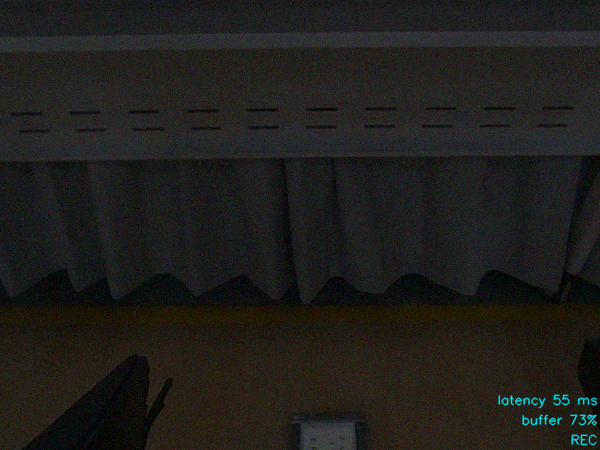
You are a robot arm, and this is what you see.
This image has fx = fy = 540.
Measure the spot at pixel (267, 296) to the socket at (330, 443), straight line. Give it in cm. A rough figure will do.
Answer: The actual distance between the spot at pixel (267, 296) and the socket at (330, 443) is close to 36 cm.
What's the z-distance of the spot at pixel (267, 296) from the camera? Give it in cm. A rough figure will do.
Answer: Looking through the camera, the spot at pixel (267, 296) is about 107 cm away.
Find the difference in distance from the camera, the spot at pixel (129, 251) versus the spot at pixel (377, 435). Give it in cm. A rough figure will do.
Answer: The distance from the camera to the spot at pixel (129, 251) minus the distance to the spot at pixel (377, 435) comes out to 18 cm.
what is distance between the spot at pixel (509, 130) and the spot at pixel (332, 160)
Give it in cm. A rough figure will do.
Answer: The distance separating the spot at pixel (509, 130) and the spot at pixel (332, 160) is roughly 28 cm.
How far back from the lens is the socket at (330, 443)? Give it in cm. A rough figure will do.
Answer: The z-distance from the camera to the socket at (330, 443) is 77 cm.
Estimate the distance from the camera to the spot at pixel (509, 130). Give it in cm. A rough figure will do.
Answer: The depth of the spot at pixel (509, 130) is 82 cm.
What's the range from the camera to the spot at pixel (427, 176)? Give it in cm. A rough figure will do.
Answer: The camera sees the spot at pixel (427, 176) at a depth of 91 cm.
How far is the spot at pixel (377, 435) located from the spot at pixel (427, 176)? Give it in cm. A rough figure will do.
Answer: The spot at pixel (377, 435) and the spot at pixel (427, 176) are 43 cm apart.
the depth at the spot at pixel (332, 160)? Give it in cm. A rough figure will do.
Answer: In this image, the depth of the spot at pixel (332, 160) is roughly 87 cm.
